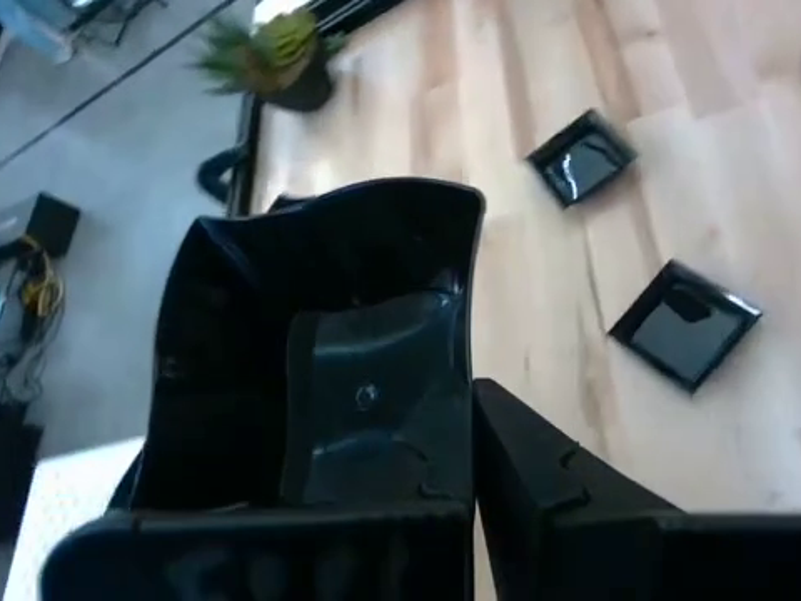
[request] Determine whether the square plate at (x=686, y=319) is narrower than 35 millimetres. Return JSON.
[reply] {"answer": false}
[request] Find the depth of the square plate at (x=686, y=319). Measure in mm. Return JSON.
[reply] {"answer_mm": 324}
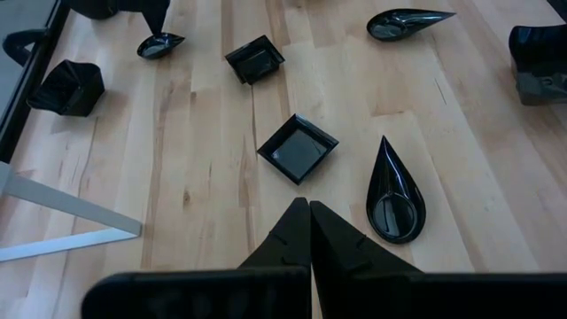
[request] Determine whether the square black plate at (x=298, y=146) is narrower than 200 millimetres. Return JSON.
[reply] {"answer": true}
[request] Find the depth of the square black plate at (x=298, y=146). Measure in mm. Return JSON.
[reply] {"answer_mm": 307}
